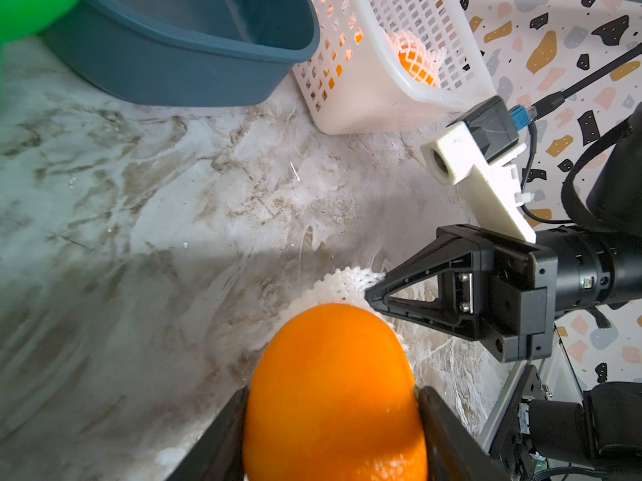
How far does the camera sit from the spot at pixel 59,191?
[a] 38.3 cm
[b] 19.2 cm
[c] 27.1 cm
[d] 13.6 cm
d
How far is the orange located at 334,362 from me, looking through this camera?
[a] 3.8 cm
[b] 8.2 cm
b
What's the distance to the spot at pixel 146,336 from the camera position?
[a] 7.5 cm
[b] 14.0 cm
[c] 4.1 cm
b
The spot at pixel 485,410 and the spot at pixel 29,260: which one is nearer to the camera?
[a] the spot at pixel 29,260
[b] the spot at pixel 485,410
a
